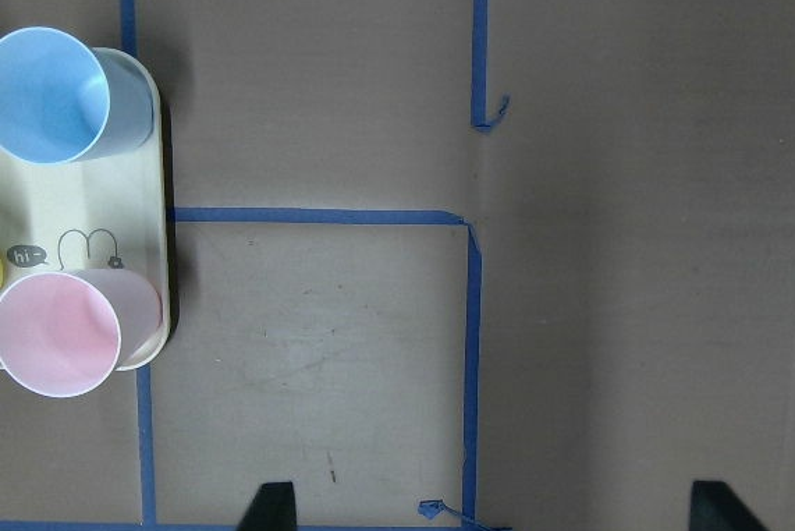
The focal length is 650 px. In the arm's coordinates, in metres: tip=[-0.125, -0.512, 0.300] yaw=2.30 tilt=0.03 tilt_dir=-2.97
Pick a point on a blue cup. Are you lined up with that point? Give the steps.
Blue cup: pixel (75, 102)
Where the gripper would land: (462, 305)
Error right in the image ~ -0.263 m
Error up in the image ~ 0.149 m
Image right, in the arm's axes = (cos(yaw), sin(yaw)) = (cos(2.30), sin(2.30)) = (-0.666, 0.746)
Image up, in the arm's axes = (-sin(yaw), cos(yaw)) = (-0.746, -0.666)
Move = error right * image right + error up * image up = -0.263 * (-0.666, 0.746) + 0.149 * (-0.746, -0.666) = (0.064, -0.295) m
Target = tip + move = (-0.125, -0.512) + (0.064, -0.295) = (-0.061, -0.807) m
Distance to move = sqrt(0.064**2 + (-0.295)**2) = 0.302 m
Lined up (within 0.02 m)? 0.302 >= 0.02, so no
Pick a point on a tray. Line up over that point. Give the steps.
Tray: pixel (91, 213)
Where the gripper would land: (462, 305)
Error right in the image ~ -0.262 m
Error up in the image ~ 0.072 m
Image right, in the arm's axes = (cos(yaw), sin(yaw)) = (cos(2.30), sin(2.30)) = (-0.666, 0.746)
Image up, in the arm's axes = (-sin(yaw), cos(yaw)) = (-0.746, -0.666)
Move = error right * image right + error up * image up = -0.262 * (-0.666, 0.746) + 0.072 * (-0.746, -0.666) = (0.121, -0.243) m
Target = tip + move = (-0.125, -0.512) + (0.121, -0.243) = (-0.004, -0.755) m
Distance to move = sqrt(0.121**2 + (-0.243)**2) = 0.271 m
Lined up to begin with (within 0.02 m)? 0.271 >= 0.02, so no
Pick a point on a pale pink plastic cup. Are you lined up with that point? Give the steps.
Pale pink plastic cup: pixel (70, 325)
Where the gripper would land: (462, 305)
Error right in the image ~ -0.269 m
Error up in the image ~ -0.004 m
Image right, in the arm's axes = (cos(yaw), sin(yaw)) = (cos(2.30), sin(2.30)) = (-0.666, 0.746)
Image up, in the arm's axes = (-sin(yaw), cos(yaw)) = (-0.746, -0.666)
Move = error right * image right + error up * image up = -0.269 * (-0.666, 0.746) + (-0.004) * (-0.746, -0.666) = (0.182, -0.198) m
Target = tip + move = (-0.125, -0.512) + (0.182, -0.198) = (0.057, -0.710) m
Distance to move = sqrt(0.182**2 + (-0.198)**2) = 0.269 m
Lined up (within 0.02 m)? 0.269 >= 0.02, so no
